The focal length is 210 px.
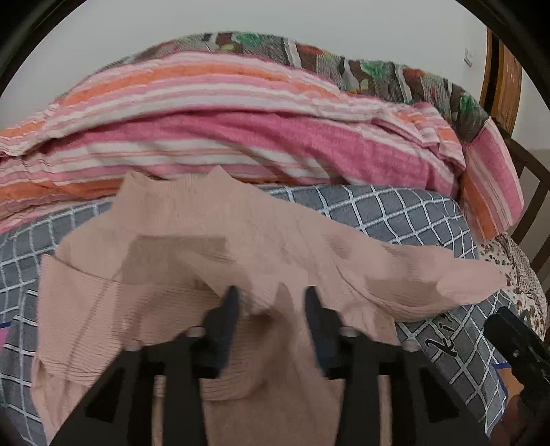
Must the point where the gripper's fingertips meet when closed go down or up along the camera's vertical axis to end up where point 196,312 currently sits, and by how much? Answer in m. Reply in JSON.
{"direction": "down", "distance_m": 0.029}

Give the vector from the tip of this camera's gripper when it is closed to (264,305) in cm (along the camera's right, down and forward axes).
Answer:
(-0.6, 2.2, 4.1)

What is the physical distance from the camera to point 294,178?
0.937ft

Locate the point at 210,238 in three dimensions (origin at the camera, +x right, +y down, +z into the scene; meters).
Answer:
(-0.064, 0.000, 0.216)

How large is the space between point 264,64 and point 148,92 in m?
0.181

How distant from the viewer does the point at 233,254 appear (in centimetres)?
21.0

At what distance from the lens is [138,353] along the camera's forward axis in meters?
0.062

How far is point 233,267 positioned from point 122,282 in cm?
11.5

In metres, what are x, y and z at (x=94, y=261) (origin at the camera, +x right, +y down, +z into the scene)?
(-0.193, 0.026, 0.169)

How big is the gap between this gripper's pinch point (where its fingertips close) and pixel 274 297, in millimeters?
52

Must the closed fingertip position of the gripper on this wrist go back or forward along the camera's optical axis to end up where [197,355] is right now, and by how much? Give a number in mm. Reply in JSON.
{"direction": "back", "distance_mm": 60}

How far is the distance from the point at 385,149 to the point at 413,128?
10.3 centimetres

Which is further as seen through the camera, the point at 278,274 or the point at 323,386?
the point at 278,274

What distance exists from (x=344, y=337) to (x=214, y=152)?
0.806ft

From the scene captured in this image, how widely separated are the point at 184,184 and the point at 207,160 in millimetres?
43

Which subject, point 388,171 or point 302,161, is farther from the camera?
point 388,171

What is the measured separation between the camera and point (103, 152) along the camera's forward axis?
0.195m

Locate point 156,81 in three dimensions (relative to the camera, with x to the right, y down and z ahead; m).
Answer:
(-0.149, -0.203, 0.186)

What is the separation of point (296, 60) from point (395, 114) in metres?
0.217

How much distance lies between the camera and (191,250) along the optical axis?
0.206 meters

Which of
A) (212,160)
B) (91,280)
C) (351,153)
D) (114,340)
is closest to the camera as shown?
(114,340)

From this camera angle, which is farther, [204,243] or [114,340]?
[204,243]

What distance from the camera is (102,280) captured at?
160 millimetres

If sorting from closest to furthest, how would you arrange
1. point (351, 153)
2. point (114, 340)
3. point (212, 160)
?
point (114, 340) → point (212, 160) → point (351, 153)

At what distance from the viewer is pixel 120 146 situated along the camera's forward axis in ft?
0.659

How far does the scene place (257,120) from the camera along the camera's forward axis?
231mm

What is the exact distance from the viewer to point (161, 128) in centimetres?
20.8
